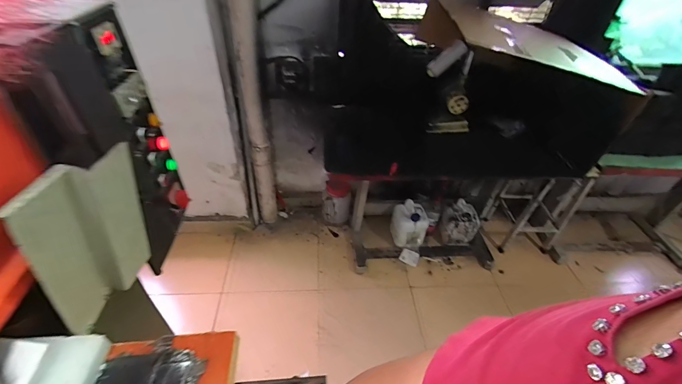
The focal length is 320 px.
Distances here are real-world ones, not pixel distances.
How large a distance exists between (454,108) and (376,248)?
0.950 m

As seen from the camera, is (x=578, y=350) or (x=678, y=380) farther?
(x=578, y=350)

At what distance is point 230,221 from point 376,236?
914 mm

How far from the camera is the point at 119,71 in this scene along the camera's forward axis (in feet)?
1.958

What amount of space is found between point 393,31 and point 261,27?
1.940ft

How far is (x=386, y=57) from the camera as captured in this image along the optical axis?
1.515 metres

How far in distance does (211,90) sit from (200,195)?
62.4 centimetres

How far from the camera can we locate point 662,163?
1425 millimetres

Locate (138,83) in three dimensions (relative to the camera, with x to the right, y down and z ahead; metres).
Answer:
(-0.402, -0.216, 0.634)

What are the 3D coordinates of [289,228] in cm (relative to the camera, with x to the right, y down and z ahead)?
(-33.4, 23.7, 207.8)

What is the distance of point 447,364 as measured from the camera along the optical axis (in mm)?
226

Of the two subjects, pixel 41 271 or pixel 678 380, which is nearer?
pixel 678 380

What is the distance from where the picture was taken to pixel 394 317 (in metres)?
1.684

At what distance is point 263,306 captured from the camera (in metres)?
1.637

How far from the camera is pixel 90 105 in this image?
0.519 metres

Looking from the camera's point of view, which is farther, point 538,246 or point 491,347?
point 538,246

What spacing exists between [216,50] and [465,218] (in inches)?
59.83

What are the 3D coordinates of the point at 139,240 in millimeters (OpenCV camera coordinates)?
(-388, 92, 614)

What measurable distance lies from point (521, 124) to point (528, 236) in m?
0.981

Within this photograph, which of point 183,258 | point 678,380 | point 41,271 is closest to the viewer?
point 678,380

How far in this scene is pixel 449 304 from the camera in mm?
1764

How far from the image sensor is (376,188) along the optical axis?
7.531ft

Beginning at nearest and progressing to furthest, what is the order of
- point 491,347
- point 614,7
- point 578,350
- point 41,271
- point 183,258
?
point 578,350, point 491,347, point 41,271, point 614,7, point 183,258
